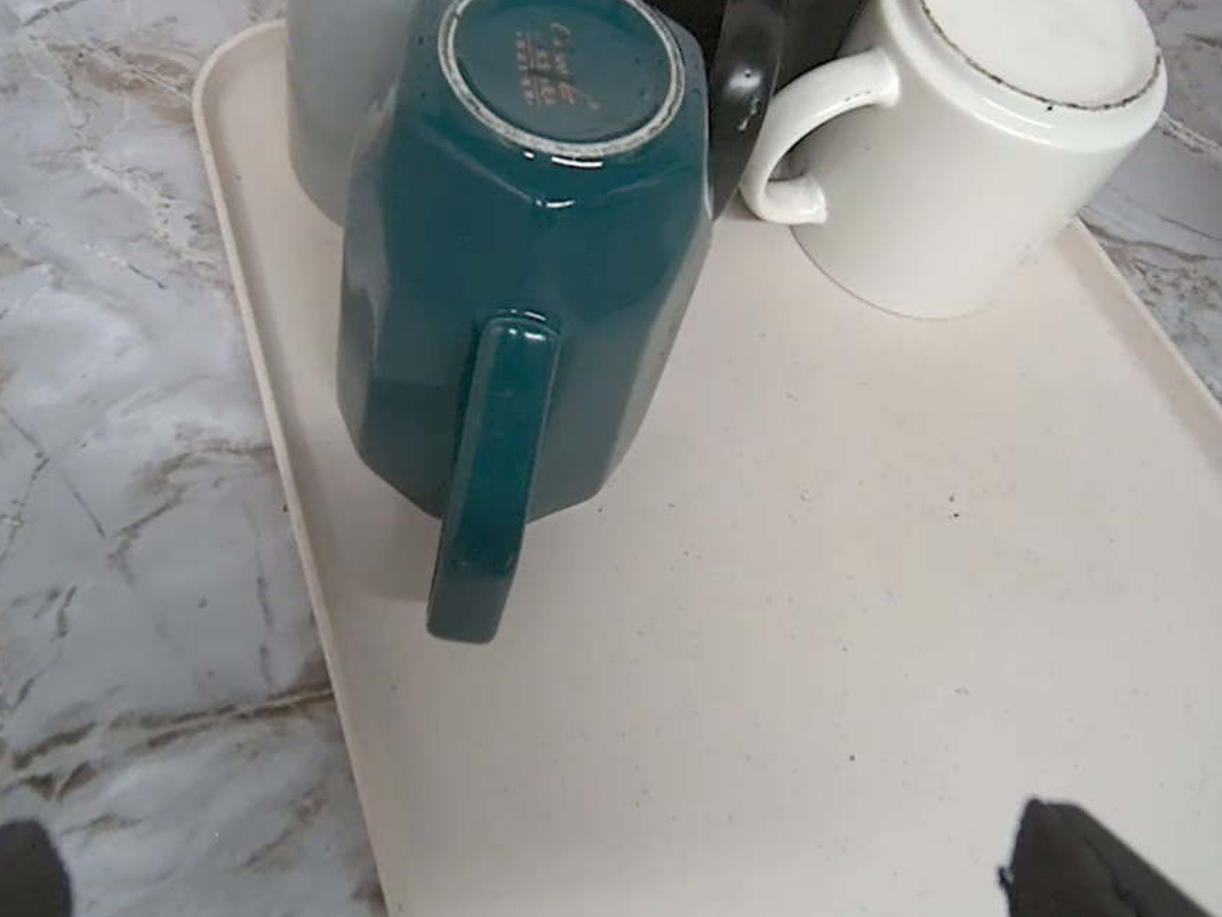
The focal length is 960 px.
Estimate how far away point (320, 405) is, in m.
0.25
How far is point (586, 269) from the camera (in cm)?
17.3
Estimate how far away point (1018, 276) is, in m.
0.32
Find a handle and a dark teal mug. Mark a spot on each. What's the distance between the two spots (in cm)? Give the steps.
Handle: pixel (519, 349), depth ≈ 17.6 cm
Dark teal mug: pixel (527, 212), depth ≈ 16.6 cm
Offset across the image ≈ 2.2 cm
Depth offset = 17.6 − 16.6 = 1.0 cm
Distance = √(offset across the image² + depth offset²) = √(2.2² + 1.0²) = 2.4 cm
